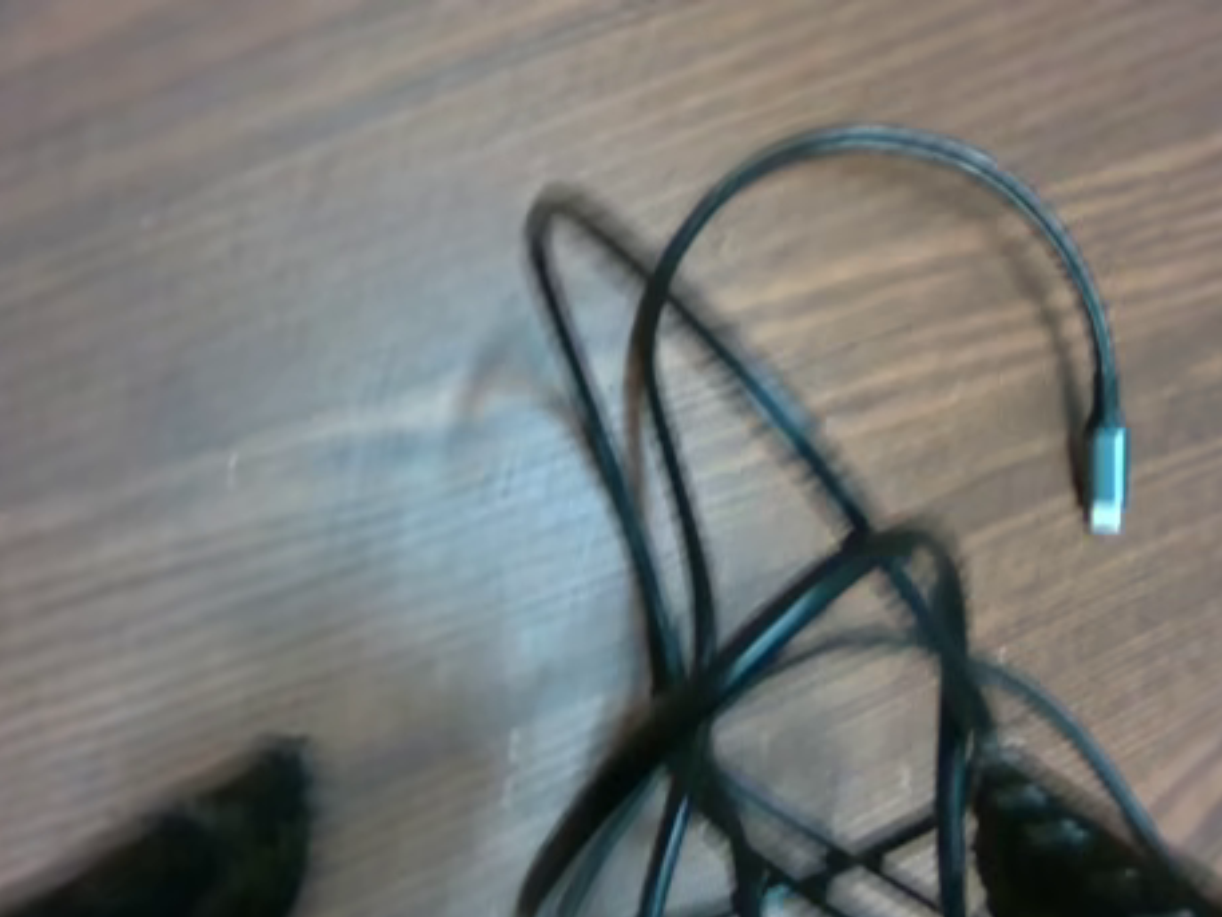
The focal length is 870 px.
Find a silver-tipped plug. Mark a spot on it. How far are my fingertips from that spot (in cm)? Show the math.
Where the fingertips would meet: at (650, 791), depth ≈ 9.5 cm
Silver-tipped plug: at (1100, 495), depth ≈ 24.2 cm
Forward = object depth - fingertip depth = 24.2 - 9.5 = 14.7 cm
Right of the fingertips ≈ 12.4 cm
Down from the fingertips ≈ -3.0 cm
Distance = √(forward² + right² + down²) = √(14.7² + 12.4² + (-3.0)²) = 19.5 cm
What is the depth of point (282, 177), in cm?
20.7
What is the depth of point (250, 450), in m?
0.194
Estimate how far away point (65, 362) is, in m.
0.188
